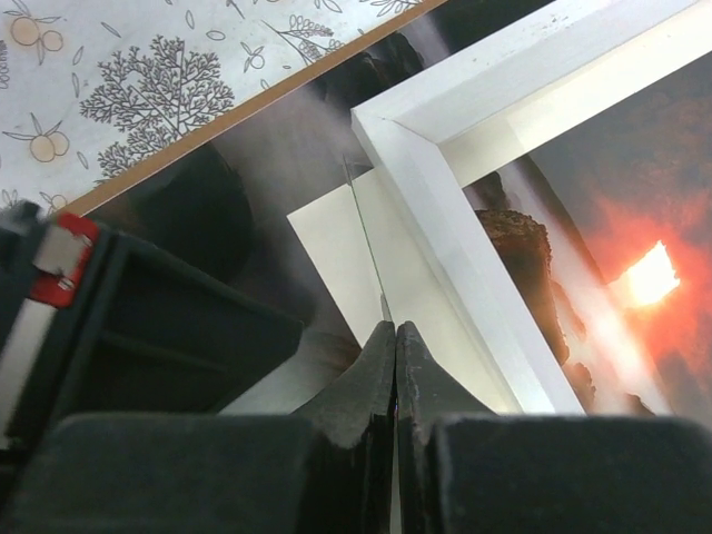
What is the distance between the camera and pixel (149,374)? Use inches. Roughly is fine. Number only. 5
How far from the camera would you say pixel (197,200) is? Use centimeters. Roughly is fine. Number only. 20
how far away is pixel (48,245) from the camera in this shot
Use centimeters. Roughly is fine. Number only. 10
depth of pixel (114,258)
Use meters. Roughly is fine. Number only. 0.11
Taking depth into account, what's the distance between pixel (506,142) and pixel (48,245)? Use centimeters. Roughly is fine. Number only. 17
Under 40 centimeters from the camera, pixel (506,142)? yes
